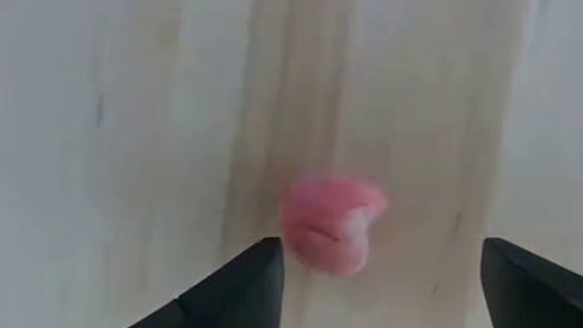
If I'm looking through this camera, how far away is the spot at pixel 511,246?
0.095m.
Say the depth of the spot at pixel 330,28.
0.119m.
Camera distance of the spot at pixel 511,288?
0.086m.
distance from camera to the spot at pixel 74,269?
0.131m.
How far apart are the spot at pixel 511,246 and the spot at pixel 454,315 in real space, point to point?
0.035m.
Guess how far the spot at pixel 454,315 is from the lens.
0.121m.
